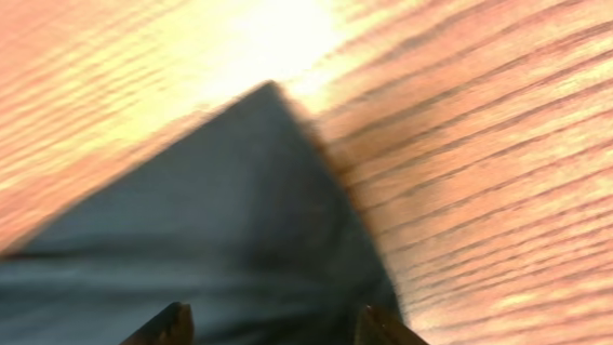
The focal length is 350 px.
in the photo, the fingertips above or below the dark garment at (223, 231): below
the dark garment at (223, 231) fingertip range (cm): 6.4
